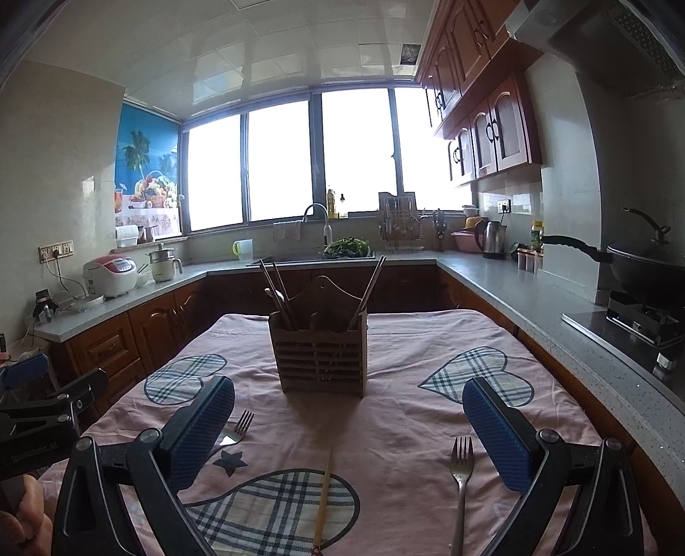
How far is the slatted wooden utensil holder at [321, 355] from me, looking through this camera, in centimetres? 40.8 centimetres.
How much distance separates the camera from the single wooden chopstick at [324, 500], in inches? Looks like 8.4 inches.
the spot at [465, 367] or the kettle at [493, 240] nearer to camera The nearer one is the spot at [465, 367].
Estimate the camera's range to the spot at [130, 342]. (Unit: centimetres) Approximately 94.0 centimetres.
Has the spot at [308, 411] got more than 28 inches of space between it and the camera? No
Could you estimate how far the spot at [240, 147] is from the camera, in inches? Somewhere near 85.5 inches.
